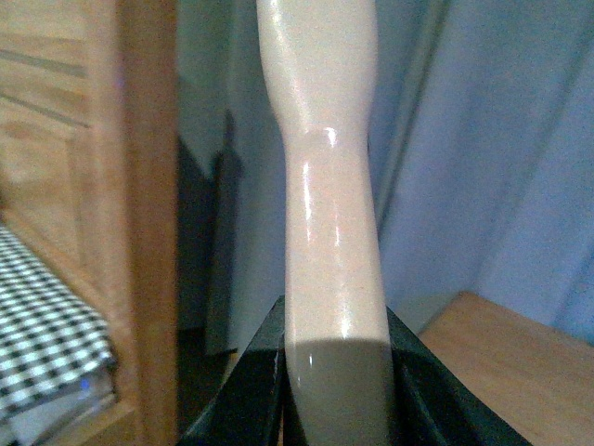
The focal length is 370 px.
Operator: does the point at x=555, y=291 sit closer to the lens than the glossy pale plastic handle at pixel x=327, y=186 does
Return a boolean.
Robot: false
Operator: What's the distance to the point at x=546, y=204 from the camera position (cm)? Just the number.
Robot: 59.3
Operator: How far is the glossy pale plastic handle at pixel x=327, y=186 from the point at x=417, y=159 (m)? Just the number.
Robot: 0.533
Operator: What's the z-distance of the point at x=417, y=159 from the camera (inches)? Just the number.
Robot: 22.8
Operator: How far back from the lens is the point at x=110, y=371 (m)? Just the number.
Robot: 0.465
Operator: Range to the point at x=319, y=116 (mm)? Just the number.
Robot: 97
